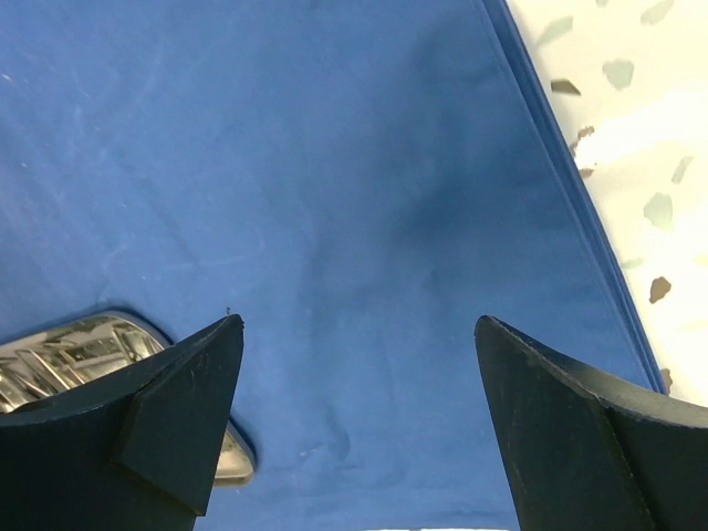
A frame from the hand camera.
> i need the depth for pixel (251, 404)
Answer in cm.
About 29.0 cm from the camera.
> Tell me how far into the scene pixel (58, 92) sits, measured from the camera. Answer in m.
Its depth is about 0.216 m.
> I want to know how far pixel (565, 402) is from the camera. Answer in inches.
The camera is 3.3 in from pixel (565, 402).
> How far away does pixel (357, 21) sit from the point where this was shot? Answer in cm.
It's 16.4 cm away.
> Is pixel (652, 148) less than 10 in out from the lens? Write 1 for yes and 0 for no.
1
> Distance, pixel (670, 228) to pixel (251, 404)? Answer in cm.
Around 25.3 cm.
